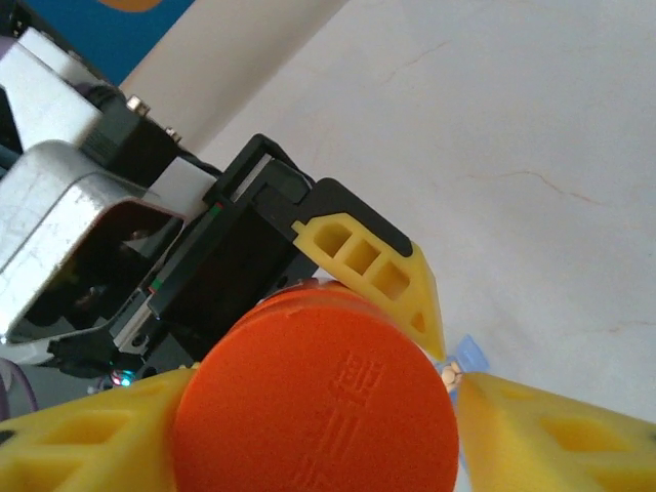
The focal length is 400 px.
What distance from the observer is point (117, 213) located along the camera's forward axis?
0.284 feet

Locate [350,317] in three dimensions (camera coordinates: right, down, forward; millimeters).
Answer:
(4, 12, 67)

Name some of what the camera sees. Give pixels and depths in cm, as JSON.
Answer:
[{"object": "containers", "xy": [469, 355], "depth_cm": 31.6}, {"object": "orange cap", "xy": [314, 404], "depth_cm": 6.4}]

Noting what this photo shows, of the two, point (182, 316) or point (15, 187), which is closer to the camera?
point (15, 187)

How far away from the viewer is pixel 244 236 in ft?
0.483

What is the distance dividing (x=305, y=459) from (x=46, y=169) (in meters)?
0.076

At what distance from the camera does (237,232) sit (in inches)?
5.66

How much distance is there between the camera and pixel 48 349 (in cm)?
39.0

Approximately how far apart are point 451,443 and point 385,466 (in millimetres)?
12

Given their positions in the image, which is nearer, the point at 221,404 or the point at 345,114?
the point at 221,404

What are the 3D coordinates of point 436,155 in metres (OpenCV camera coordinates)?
(0.120, -0.099, 0.438)

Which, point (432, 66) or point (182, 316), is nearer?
point (182, 316)

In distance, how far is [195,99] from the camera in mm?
661

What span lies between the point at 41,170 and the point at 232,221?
0.064 m

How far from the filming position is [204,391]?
6.6 centimetres

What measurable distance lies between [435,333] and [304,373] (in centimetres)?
7.2

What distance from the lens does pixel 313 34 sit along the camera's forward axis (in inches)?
24.69

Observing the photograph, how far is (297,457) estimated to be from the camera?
0.207 feet
